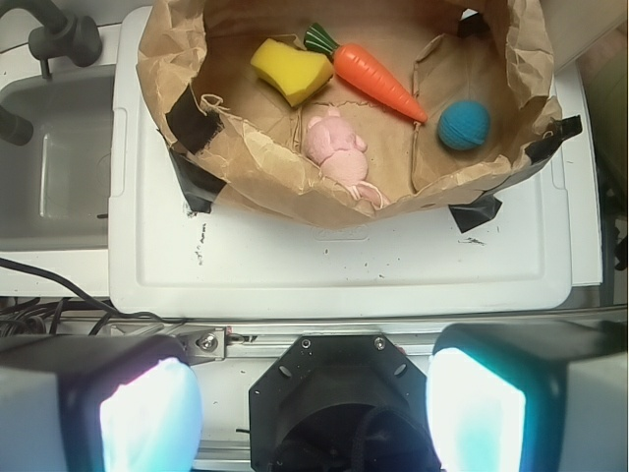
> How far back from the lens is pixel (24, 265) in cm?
30.2 cm
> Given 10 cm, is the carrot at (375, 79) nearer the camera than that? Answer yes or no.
no
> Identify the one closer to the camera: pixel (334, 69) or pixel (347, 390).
pixel (347, 390)
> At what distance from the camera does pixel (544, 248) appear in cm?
27.6 cm
